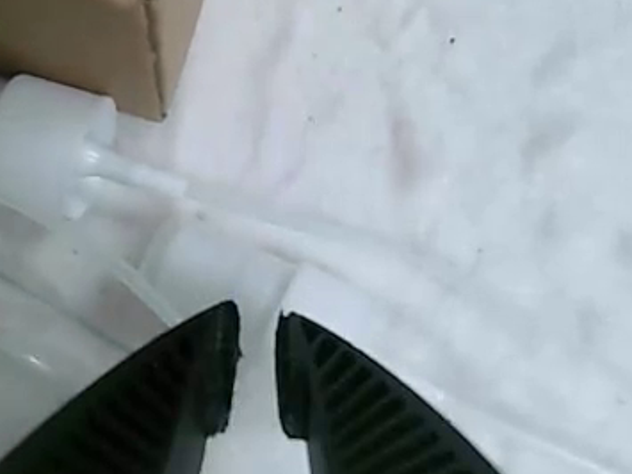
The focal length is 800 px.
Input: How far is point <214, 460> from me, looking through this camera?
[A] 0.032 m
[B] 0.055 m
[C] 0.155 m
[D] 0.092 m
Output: C
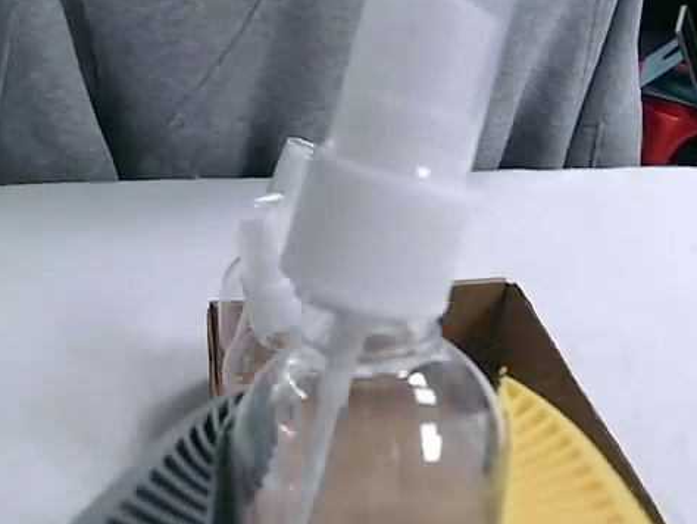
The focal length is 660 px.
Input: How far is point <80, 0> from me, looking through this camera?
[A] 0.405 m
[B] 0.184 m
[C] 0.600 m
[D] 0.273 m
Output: A
